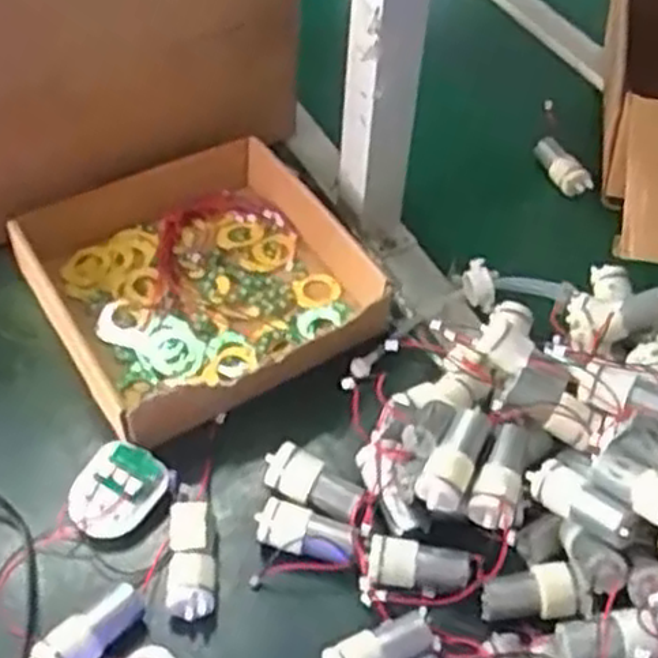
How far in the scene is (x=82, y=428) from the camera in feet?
2.091

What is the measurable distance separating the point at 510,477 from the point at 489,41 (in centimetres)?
66.2

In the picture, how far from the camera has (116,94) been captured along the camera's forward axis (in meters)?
0.838

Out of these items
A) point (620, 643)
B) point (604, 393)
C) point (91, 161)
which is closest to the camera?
point (620, 643)

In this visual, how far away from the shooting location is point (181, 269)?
72.5 cm

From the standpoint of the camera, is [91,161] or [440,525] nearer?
[440,525]

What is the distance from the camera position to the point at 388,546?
22.36 inches

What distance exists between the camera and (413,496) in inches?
22.54

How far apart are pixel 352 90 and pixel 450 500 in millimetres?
307

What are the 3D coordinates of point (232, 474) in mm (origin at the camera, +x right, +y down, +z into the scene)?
(-63, 95, 619)

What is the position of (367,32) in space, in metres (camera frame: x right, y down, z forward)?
(0.027, -0.208, 0.633)

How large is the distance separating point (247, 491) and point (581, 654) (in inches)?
8.90

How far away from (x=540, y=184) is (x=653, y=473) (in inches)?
22.38

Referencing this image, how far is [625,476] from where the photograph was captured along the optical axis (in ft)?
1.689

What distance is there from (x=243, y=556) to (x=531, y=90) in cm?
65.3

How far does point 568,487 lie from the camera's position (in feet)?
1.759

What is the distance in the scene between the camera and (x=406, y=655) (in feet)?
1.719

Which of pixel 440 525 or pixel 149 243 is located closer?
pixel 440 525

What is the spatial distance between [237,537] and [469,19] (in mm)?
724

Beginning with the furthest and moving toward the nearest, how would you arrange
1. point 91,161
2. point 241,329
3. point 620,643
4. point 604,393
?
1. point 91,161
2. point 241,329
3. point 604,393
4. point 620,643

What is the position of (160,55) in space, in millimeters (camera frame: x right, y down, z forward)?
(-153, -248, 821)

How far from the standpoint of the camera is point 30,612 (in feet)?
1.833
